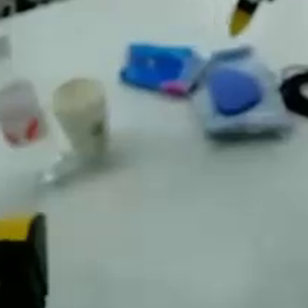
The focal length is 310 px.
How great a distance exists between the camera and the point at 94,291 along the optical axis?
255 millimetres

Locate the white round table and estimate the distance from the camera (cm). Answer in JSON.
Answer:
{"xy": [207, 227], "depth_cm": 28.7}

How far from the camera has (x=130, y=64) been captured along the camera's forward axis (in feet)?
1.65

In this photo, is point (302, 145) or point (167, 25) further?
point (167, 25)

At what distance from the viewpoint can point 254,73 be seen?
0.45m

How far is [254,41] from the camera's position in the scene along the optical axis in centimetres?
55.8

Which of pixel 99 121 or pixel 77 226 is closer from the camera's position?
pixel 77 226

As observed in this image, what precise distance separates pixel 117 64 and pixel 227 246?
0.41 m

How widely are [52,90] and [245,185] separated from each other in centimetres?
37.5

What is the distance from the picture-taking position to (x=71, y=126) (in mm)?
342

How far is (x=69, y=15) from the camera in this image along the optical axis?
878 millimetres

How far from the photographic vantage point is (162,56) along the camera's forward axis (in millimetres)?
475

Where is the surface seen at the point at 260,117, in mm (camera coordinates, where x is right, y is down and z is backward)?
(131, -44, -372)

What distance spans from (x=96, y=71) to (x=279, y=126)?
349 millimetres

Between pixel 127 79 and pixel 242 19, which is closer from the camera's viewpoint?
pixel 242 19

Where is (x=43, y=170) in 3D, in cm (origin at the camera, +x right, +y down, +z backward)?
(-13.9, 2.5, -37.9)

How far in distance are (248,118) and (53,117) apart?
28.6 centimetres

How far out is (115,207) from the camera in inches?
12.70

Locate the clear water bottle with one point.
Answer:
(13, 102)
